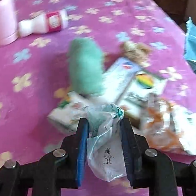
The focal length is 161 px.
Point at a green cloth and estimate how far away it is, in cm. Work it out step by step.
Pixel: (85, 67)
Endpoints: (68, 67), (103, 67)
Apparent size = 103 - 68 = 35 px
Physical size ≈ 5.6 cm
Distance from the camera = focal length × physical size / apparent size = 161 × 5.6 / 35 = 25.8 cm
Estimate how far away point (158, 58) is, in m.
0.35
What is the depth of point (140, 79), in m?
0.27
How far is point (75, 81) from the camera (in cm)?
23.5
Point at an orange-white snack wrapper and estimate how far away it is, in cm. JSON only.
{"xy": [170, 129], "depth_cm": 19.0}
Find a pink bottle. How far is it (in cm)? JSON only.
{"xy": [0, 14], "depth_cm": 26.2}
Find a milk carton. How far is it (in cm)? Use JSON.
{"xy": [68, 111], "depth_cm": 19.7}
